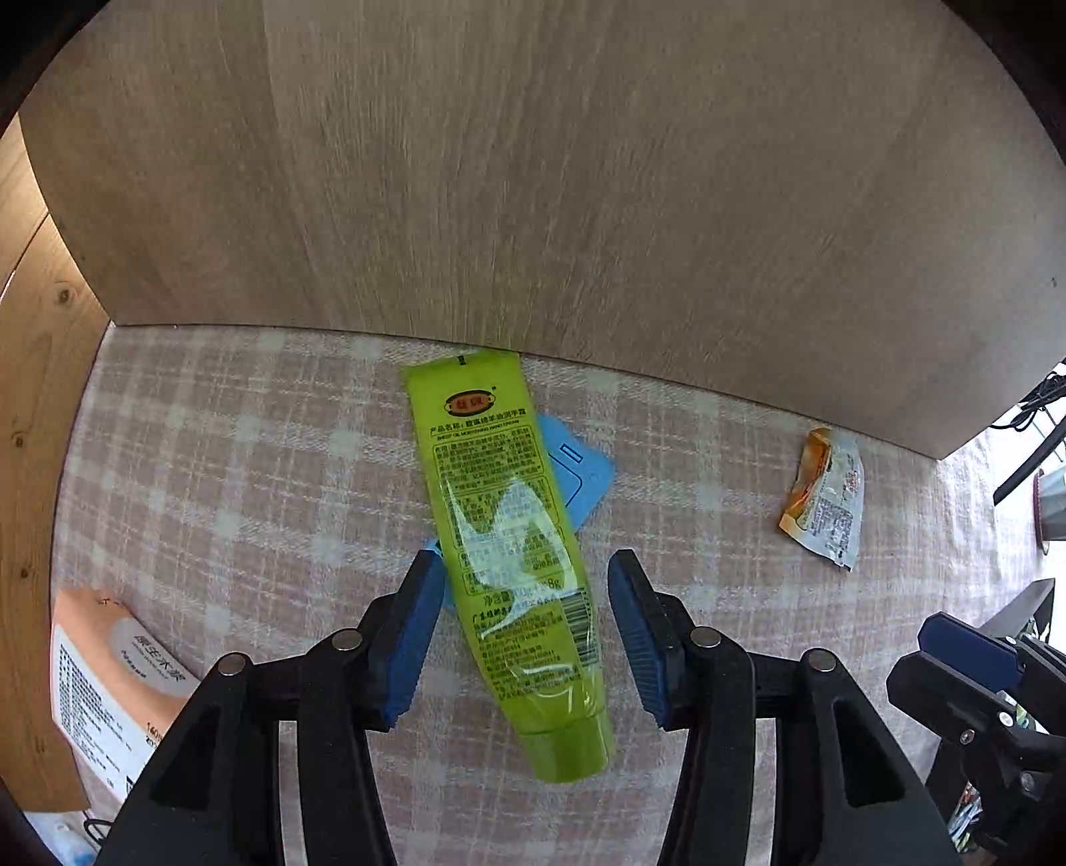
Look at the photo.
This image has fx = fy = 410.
Between the pale wooden board and the counter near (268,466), the one more in the foreground is the pale wooden board.
Along the camera's viewing axis, the tube is 4 inches out.
